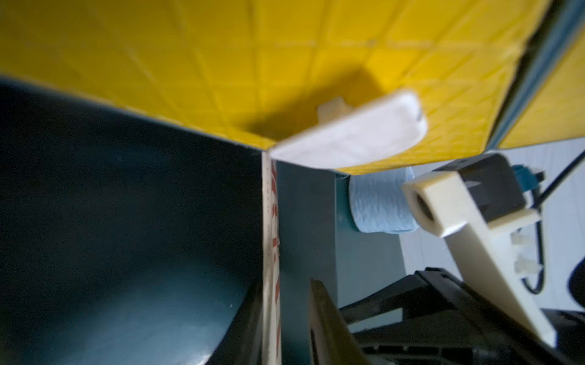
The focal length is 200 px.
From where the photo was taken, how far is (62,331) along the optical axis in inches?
3.23

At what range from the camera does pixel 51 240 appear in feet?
0.27

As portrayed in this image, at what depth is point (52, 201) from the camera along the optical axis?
0.08 meters

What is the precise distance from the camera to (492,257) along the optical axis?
84 millimetres

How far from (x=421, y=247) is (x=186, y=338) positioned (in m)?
0.61

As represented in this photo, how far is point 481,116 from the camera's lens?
2.45 inches

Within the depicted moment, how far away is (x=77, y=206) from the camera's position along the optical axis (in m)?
0.09

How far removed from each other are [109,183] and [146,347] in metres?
0.08

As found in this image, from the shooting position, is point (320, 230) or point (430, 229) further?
point (320, 230)

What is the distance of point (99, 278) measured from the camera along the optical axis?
9.2cm

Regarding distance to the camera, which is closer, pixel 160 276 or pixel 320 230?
pixel 160 276

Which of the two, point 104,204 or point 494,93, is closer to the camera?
point 494,93

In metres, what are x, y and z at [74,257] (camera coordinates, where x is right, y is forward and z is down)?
(-0.092, 0.087, 0.032)

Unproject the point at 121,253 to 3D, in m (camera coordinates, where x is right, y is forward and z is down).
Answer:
(-0.082, 0.099, 0.035)

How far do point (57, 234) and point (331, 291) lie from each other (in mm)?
142

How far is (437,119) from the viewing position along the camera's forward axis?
6.2 cm

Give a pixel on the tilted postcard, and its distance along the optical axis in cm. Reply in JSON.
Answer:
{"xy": [271, 252], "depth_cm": 10.9}

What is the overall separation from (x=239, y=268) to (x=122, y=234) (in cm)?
7.6
